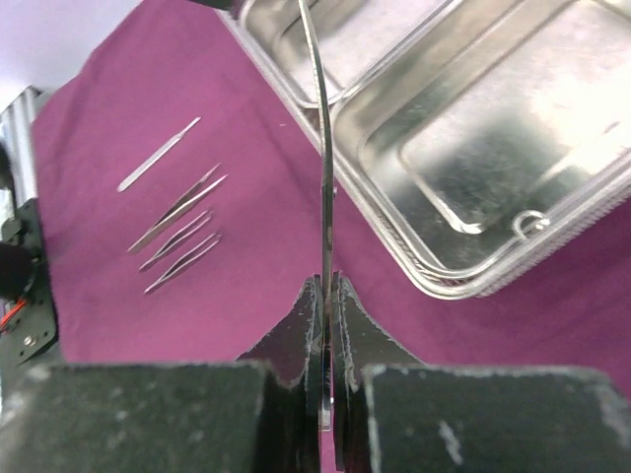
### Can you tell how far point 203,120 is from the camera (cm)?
About 44.2 cm.

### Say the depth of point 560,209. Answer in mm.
Maybe 206 mm.

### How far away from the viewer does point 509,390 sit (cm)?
3.2 cm or so.

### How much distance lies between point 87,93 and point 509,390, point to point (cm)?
About 64.5 cm, straight-line.

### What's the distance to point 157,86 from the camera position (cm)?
It's 49.7 cm away.

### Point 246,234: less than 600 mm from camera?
Yes

